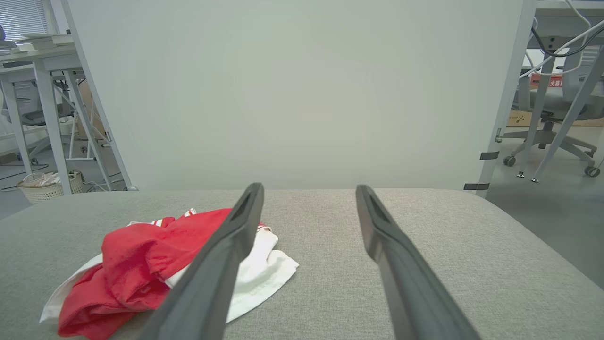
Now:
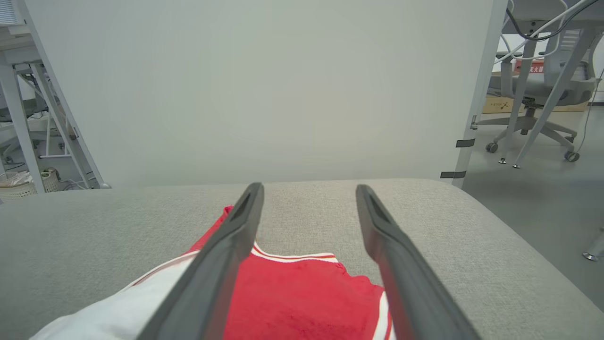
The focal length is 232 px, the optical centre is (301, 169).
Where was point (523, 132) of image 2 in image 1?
[540, 146]
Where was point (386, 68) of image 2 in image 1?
[412, 82]
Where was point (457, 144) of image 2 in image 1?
[482, 157]
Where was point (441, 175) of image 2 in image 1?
[465, 187]
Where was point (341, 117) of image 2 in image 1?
[367, 128]
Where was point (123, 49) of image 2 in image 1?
[162, 60]
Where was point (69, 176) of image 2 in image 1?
[91, 178]
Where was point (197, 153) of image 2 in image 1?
[224, 160]
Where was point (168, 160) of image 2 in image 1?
[195, 166]
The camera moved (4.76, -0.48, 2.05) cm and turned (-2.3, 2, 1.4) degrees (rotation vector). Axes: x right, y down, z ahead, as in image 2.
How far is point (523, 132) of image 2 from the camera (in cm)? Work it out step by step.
Same point in image 1: (540, 146)
Lens distortion: too large to triangulate
Depth by eye ~ 157.9 cm
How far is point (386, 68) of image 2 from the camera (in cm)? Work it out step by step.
Same point in image 1: (412, 82)
Lens distortion: small
With the camera's turn undone = (412, 82) rotated by (2.3, -2, -1.4) degrees = (402, 70)
Disparity in x = 402 - 386 = 16 px
Pixels from centre = 402 - 301 = 101 px
Depth = (focal length * move right - pixels from centre * move ahead) / disparity = (232 * 4.76 - 101 * 2.05) / 16 = (1104.32 - 207.05) / 16 = 897.27 / 16 = 56.1 cm
